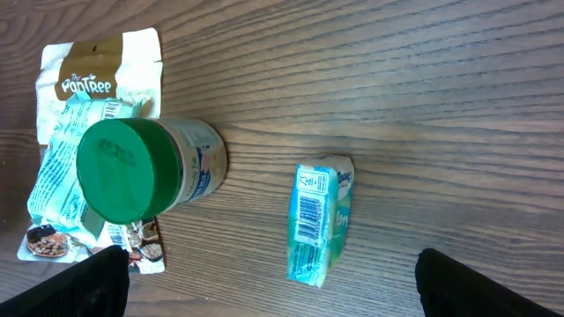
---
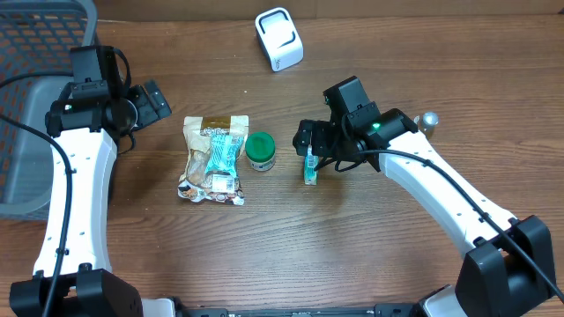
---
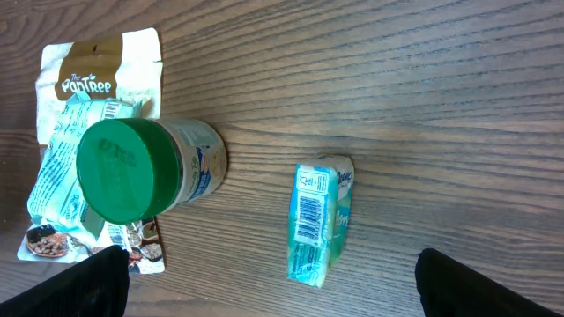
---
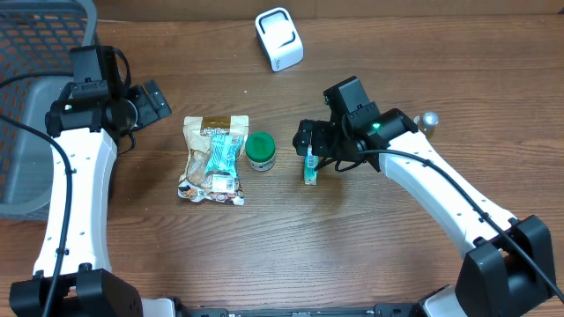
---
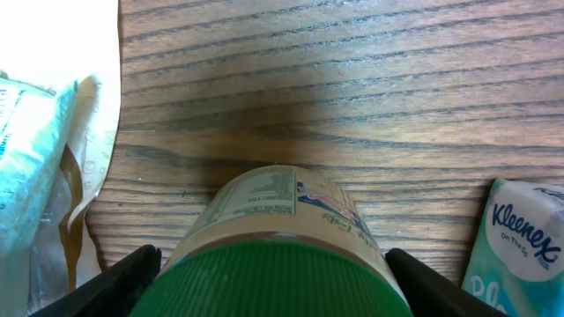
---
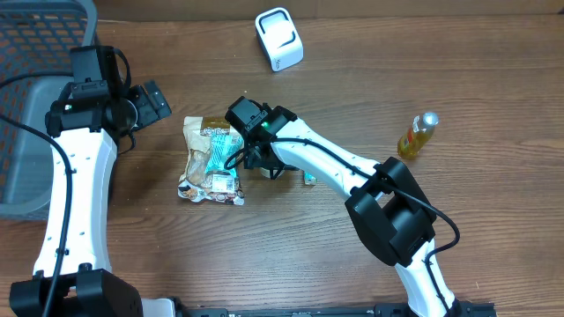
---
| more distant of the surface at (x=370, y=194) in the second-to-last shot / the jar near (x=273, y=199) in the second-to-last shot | the surface at (x=370, y=194) in the second-to-last shot |
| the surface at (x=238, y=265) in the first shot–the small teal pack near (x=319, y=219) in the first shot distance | 0.12m |
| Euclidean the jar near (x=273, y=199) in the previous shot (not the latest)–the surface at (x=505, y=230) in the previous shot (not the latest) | 0.08m |
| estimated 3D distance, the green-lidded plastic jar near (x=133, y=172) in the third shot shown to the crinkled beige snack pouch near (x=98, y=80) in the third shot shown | 0.15m |
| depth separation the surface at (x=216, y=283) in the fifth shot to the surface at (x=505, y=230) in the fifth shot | 0.05m |
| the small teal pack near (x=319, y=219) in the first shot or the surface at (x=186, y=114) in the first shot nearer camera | the small teal pack near (x=319, y=219) in the first shot |
